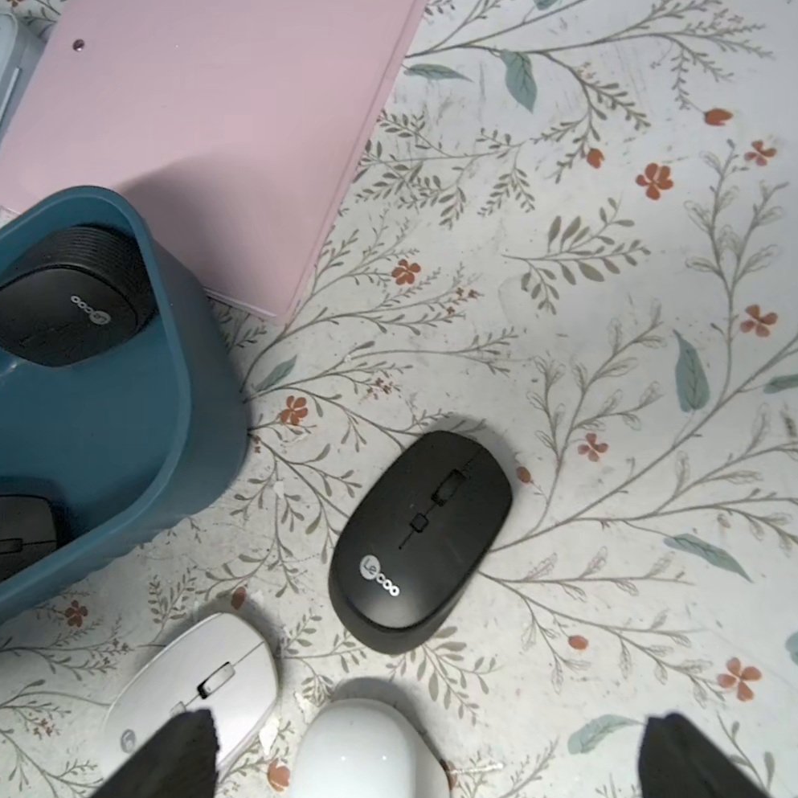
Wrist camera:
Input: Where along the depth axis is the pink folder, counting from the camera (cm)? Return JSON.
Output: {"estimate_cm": 33.0}
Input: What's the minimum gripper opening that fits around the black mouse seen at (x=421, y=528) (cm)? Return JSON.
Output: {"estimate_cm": 5.7}
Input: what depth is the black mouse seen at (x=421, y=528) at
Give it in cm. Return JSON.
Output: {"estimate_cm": 23.2}
